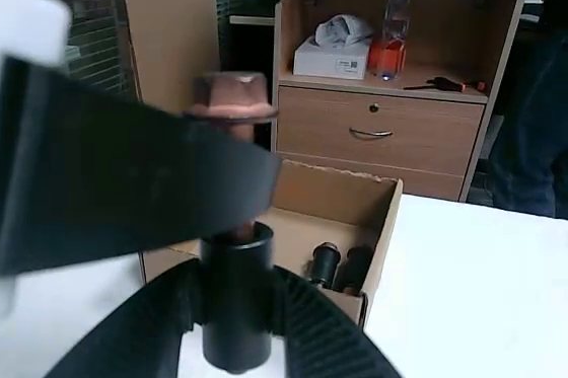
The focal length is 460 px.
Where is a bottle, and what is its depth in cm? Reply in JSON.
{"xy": [398, 17], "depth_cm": 109.9}
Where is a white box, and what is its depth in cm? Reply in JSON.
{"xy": [346, 63], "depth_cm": 116.2}
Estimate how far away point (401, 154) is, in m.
1.170
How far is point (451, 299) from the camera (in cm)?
32.4
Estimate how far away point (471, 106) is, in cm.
105.2
